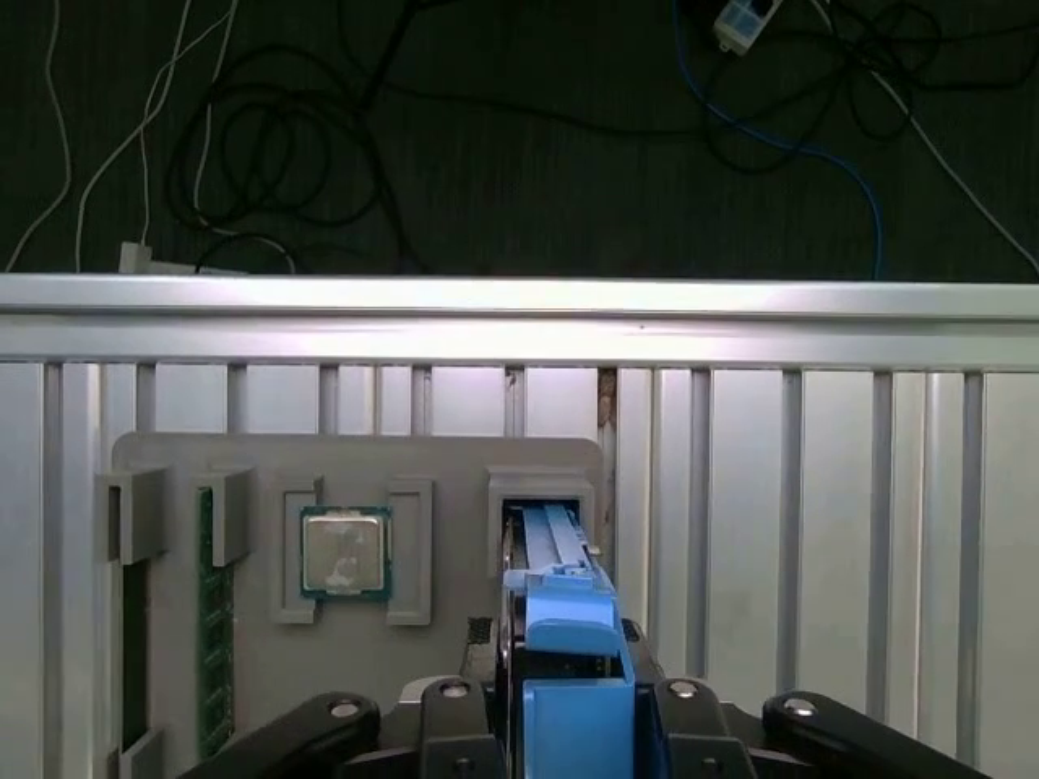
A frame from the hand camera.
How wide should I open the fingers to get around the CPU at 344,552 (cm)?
About 4 centimeters across.
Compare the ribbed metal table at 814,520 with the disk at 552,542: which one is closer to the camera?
The disk.
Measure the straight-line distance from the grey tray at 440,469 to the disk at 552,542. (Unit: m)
I'd say 0.10 meters.
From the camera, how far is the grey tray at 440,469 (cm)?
That's 27 centimeters.
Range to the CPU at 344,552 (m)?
0.26 meters from the camera.
